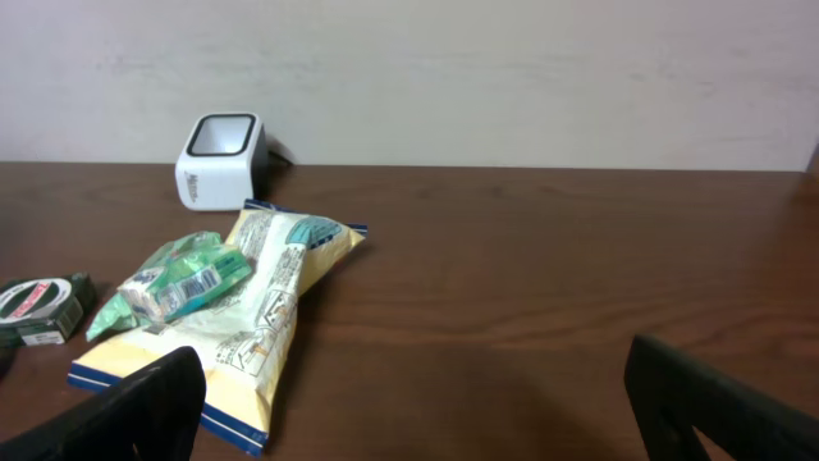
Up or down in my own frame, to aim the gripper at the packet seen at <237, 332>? Down
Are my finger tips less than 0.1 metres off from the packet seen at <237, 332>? No
